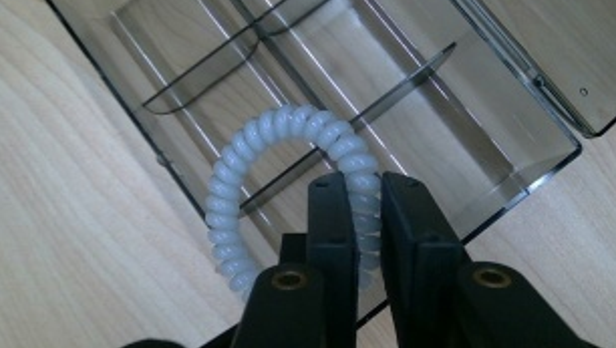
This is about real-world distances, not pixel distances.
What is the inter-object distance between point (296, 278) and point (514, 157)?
160mm

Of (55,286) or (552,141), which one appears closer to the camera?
(552,141)

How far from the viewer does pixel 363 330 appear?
0.632 ft

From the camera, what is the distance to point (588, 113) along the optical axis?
194 millimetres

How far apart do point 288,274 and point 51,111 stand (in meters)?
0.192

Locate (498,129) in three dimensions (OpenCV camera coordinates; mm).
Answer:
(88, -20, 198)

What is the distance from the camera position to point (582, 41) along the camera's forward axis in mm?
199

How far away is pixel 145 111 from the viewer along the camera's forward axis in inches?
8.23

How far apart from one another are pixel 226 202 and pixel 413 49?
0.136m

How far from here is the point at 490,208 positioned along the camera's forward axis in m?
0.165

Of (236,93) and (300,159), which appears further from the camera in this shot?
(236,93)

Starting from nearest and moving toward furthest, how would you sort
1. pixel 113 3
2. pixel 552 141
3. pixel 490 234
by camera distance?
pixel 552 141, pixel 490 234, pixel 113 3

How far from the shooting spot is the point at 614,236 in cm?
18.9

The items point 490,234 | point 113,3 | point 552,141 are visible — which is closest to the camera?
point 552,141

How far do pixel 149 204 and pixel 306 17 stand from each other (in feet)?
0.376

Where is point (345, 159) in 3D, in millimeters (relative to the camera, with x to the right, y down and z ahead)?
(9, -3, 99)

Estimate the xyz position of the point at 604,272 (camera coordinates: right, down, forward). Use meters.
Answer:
(0.132, 0.044, 0.188)

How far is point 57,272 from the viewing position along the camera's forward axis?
205mm

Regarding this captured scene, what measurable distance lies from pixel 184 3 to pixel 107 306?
0.148 m

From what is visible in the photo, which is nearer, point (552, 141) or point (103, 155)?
point (552, 141)

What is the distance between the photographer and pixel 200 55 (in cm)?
21.2

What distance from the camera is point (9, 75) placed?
0.218 metres

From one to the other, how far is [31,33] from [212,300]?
158 mm
